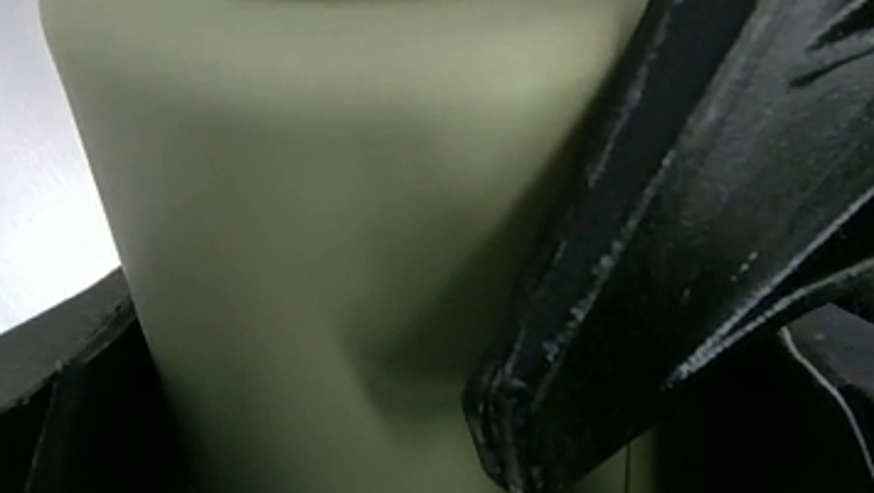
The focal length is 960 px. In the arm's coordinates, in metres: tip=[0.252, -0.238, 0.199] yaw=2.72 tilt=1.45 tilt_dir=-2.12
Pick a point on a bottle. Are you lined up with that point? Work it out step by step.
Bottle: at (350, 18)
Going straight down, the gripper lands at: (464, 244)
Error right in the picture ≈ -0.063 m
Error up in the picture ≈ -0.018 m, ignoring height (the point only appears above the landing spot because of the viewpoint)
Picture right, in the arm's axes = (cos(yaw), sin(yaw)) = (cos(2.72), sin(2.72)) = (-0.912, 0.409)
Picture up, in the arm's axes = (-sin(yaw), cos(yaw)) = (-0.409, -0.912)
Move = error right × picture right + error up × picture up = -0.063 × (-0.912, 0.409) + (-0.018) × (-0.409, -0.912) = (0.065, -0.009) m
Goal = tip + move = (0.252, -0.238) + (0.065, -0.009) = (0.317, -0.247) m
Length of the move = √(0.065² + (-0.009)²) = 0.066 m
Lined up (within 0.02 m)? 0.066 ≥ 0.02, so no
